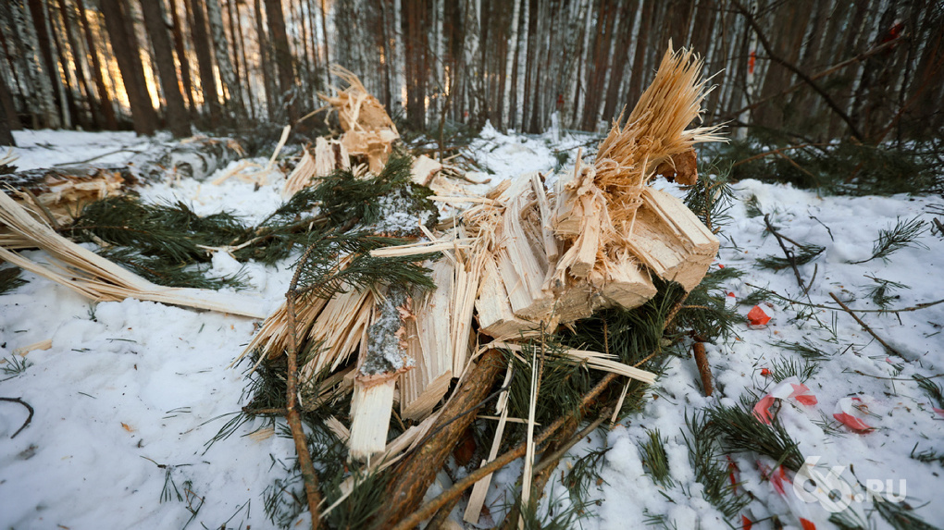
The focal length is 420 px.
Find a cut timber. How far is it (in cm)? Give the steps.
Location: (378, 374)
Edge pixels: (362, 459), (395, 287)
Size in the image = sqrt((395 - 362)**2 + (459 - 287)**2) = 175 px
Physical size ~ 34.0 cm
Distance from the camera = focal length * physical size / size in the image = 420 * 34.0 / 175 = 81.6 cm
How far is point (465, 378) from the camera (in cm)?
87.6
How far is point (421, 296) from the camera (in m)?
1.006
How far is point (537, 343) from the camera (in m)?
0.901
